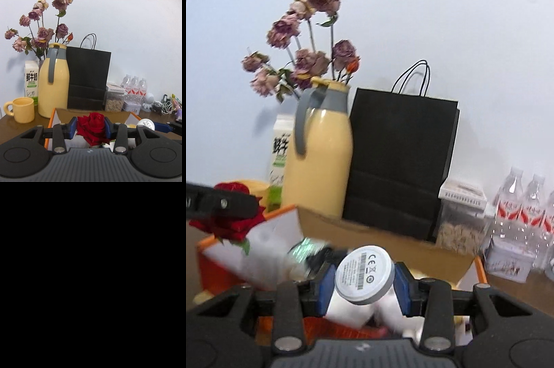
> Camera distance of the spot at pixel (422,0)? Answer in centimeters. Round it.
58
> The spot at pixel (546,111) and the spot at pixel (373,190): distance? Answer in centimeters. Round it.
48
> From the spot at pixel (485,191), how far is the spot at pixel (269,232)? Answer in centimeters. Round it.
51
> I'd like the distance from the camera to the spot at pixel (386,216). Answer in centimeters. Round it.
57
